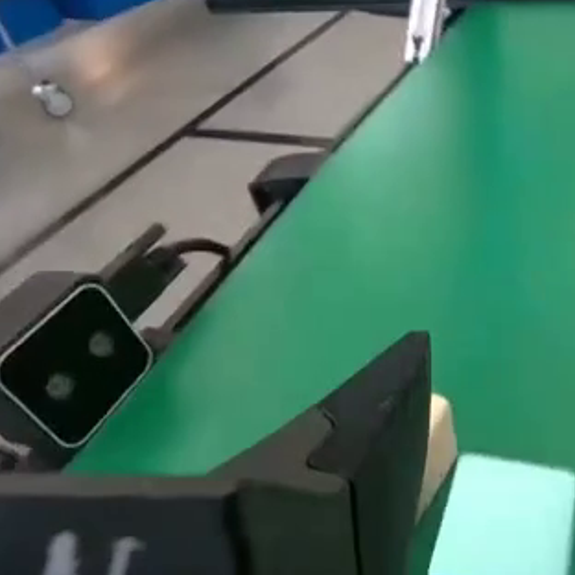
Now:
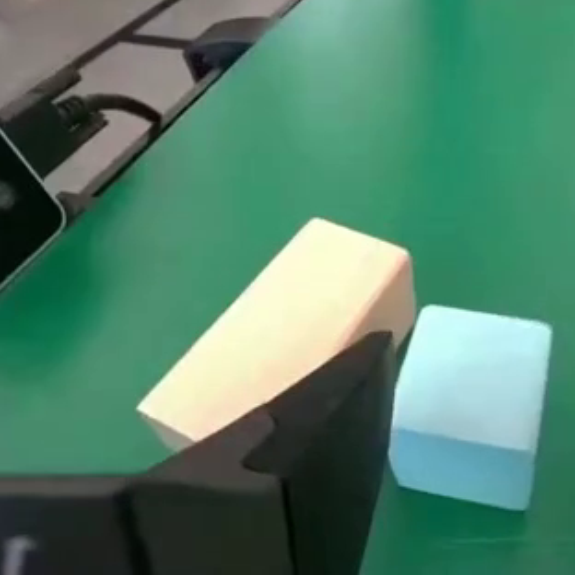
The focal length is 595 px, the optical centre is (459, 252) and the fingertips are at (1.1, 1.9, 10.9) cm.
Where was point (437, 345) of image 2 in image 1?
[473, 497]
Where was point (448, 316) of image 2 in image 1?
[483, 465]
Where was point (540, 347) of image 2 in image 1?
[566, 497]
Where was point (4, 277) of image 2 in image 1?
[101, 416]
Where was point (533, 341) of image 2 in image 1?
[559, 492]
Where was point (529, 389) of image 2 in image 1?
[557, 544]
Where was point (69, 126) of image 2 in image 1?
[155, 270]
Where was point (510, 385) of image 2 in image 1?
[539, 539]
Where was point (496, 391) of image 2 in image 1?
[526, 546]
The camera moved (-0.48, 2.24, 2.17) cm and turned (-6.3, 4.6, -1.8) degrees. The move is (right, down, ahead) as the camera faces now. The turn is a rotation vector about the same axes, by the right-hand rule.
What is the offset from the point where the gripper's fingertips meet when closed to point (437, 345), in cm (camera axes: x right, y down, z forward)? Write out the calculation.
Match in image 1: (473, 497)
Lens distortion: small
With the camera's turn undone = (473, 497) rotated by (6.3, -4.6, 1.8) degrees = (419, 423)
Shift in y = 423 - 345 = 78 px
Pixels from centre = 423 - 252 = 171 px
Depth = (focal length * move down - pixels from centre * move ahead) / shift = (595 * 2.24 - 171 * 2.17) / 78 = (1332.8 - 371.07) / 78 = 961.73 / 78 = 12.3 cm
Right of the camera = (x - centre x) * depth / focal length = (437 - 459) * 12.3 / 595 = -0.5 cm
Down from the camera = (y - centre y) * depth / focal length = (345 - 252) * 12.3 / 595 = 1.9 cm
Offset = (right, down, depth) - fingertips = (-0.5, 1.9, 12.3) - (1.1, 1.9, 10.9) = (-1.6, 0.0, 1.4) cm
Would closing now pinch that exact spot? maybe
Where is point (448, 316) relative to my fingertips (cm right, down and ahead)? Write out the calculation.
Match in image 1: (483, 465)
Lens distortion: small
With the camera's turn undone = (483, 465) rotated by (6.3, -4.6, 1.8) degrees = (430, 394)
Shift in y = 394 - 316 = 78 px
Pixels from centre = 394 - 252 = 142 px
Depth = (focal length * move down - pixels from centre * move ahead) / shift = (595 * 2.24 - 142 * 2.17) / 78 = (1332.8 - 308.14) / 78 = 1024.66 / 78 = 13.1 cm
Right of the camera = (x - centre x) * depth / focal length = (448 - 459) * 13.1 / 595 = -0.2 cm
Down from the camera = (y - centre y) * depth / focal length = (316 - 252) * 13.1 / 595 = 1.4 cm
Offset = (right, down, depth) - fingertips = (-0.2, 1.4, 13.1) - (1.1, 1.9, 10.9) = (-1.3, -0.5, 2.2) cm
Would closing now pinch that exact spot? no
